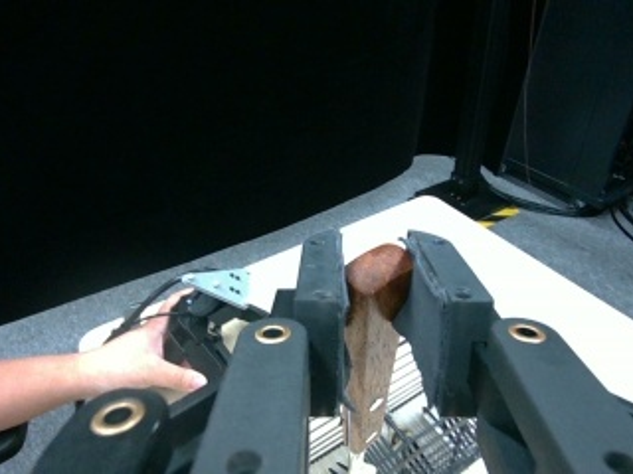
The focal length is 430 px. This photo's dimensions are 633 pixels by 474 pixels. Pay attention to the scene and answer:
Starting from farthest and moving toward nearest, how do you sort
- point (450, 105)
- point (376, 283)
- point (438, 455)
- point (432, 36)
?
1. point (450, 105)
2. point (432, 36)
3. point (438, 455)
4. point (376, 283)

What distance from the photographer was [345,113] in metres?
1.479

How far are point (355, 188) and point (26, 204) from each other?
42.41 inches

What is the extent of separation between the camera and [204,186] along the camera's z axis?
135.3cm

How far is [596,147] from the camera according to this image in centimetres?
153.6

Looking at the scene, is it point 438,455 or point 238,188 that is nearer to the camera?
point 438,455

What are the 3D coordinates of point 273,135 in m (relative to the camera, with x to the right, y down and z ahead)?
(-0.134, -0.325, 1.378)

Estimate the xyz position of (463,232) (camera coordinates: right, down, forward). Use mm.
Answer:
(237, -8, 682)

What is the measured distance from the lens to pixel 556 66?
1.486 m

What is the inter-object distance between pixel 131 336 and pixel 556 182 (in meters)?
1.757

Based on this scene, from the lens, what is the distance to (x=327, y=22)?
49.66 inches

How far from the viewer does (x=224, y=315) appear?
1.552 feet

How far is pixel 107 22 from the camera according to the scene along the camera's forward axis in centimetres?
99.8

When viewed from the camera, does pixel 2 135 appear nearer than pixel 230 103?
Yes

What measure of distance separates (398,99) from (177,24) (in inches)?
32.01

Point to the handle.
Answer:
(374, 326)

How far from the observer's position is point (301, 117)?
1.393 meters

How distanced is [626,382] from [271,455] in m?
0.548
